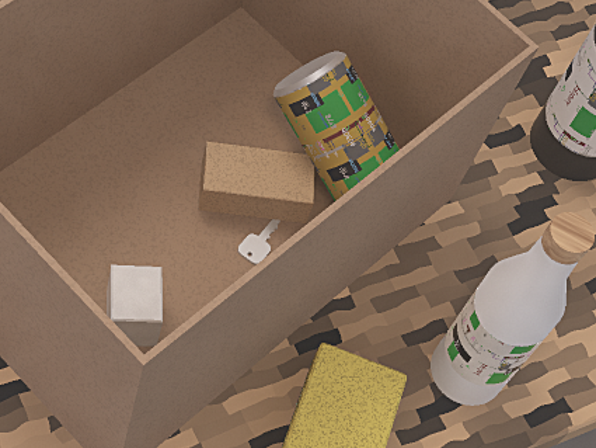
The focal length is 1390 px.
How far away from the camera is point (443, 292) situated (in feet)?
3.751

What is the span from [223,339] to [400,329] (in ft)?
0.750

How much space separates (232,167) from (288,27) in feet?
0.529

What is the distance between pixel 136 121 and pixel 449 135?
0.296 meters

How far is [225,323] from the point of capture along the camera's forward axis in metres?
0.902

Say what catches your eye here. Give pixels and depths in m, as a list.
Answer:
- can (335,121): 1.080 m

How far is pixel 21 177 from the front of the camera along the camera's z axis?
1.116 m

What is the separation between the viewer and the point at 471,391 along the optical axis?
1.075 meters

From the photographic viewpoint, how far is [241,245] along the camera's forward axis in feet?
3.678

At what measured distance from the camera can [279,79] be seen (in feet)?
3.974

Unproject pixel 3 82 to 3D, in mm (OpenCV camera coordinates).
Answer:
(-215, -104, 1007)

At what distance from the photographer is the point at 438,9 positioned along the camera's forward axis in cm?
104.8

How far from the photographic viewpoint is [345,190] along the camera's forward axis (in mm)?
1101

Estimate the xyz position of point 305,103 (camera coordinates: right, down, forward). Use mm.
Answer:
(5, -93, 1078)
